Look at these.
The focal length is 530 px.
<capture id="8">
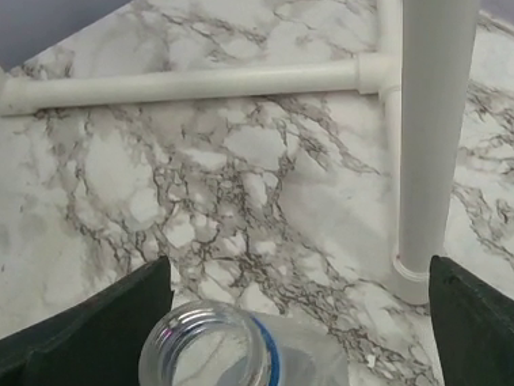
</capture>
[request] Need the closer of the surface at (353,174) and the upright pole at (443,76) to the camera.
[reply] upright pole at (443,76)
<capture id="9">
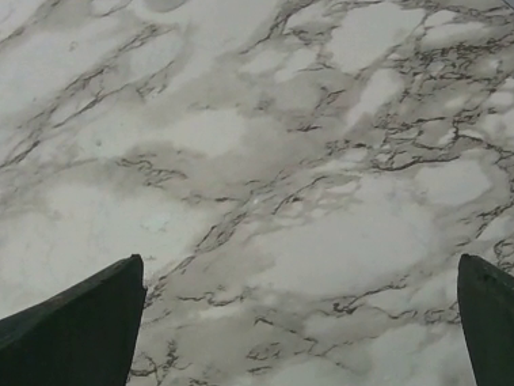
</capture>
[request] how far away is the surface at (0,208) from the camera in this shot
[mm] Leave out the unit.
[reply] 291
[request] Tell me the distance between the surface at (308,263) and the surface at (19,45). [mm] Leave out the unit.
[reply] 248
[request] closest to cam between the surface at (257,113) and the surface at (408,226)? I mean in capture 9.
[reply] surface at (408,226)
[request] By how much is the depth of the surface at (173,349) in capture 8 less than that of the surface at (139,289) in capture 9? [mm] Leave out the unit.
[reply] 41
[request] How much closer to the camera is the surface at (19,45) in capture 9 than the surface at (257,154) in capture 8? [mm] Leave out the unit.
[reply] 90
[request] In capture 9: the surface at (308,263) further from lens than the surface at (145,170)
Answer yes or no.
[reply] No.
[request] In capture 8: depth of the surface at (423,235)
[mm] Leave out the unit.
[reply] 275
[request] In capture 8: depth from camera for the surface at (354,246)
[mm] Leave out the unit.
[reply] 381
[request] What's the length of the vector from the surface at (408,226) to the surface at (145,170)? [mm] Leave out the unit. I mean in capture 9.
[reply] 136
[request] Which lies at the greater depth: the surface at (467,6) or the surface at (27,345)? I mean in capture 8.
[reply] surface at (467,6)
